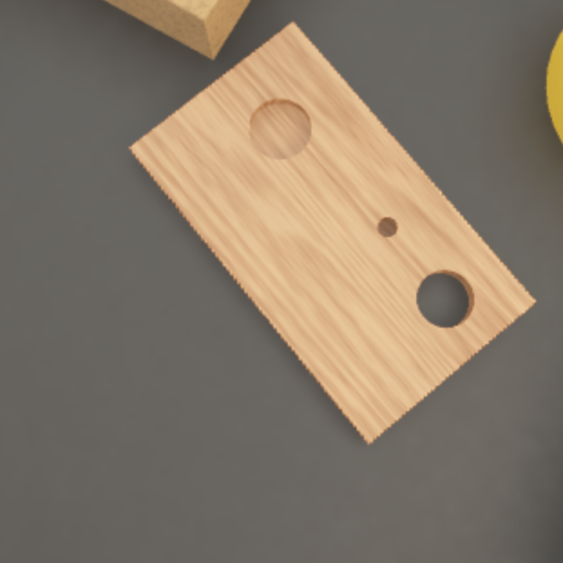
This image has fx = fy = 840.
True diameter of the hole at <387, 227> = 10 millimeters
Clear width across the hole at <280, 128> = 31 millimeters
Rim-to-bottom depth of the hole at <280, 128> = 8 millimeters
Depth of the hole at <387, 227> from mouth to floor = 10 millimeters
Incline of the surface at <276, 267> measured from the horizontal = 0 degrees
